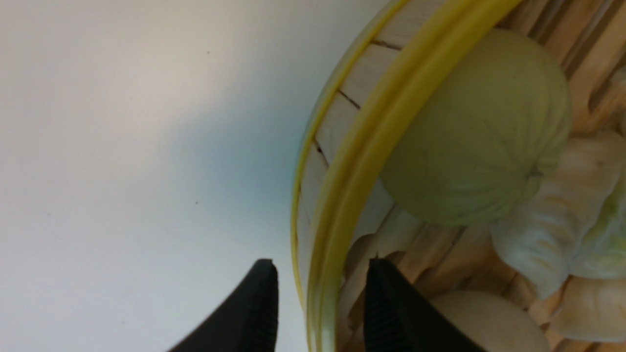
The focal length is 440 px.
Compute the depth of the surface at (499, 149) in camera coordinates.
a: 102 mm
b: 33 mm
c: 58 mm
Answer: a
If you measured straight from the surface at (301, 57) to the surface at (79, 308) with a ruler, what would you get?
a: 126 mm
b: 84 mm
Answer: a
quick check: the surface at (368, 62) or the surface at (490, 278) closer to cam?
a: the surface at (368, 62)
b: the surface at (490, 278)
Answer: a
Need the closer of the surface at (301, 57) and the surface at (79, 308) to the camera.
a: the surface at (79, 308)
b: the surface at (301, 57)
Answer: b
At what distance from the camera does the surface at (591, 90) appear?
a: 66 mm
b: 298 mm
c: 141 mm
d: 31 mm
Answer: c
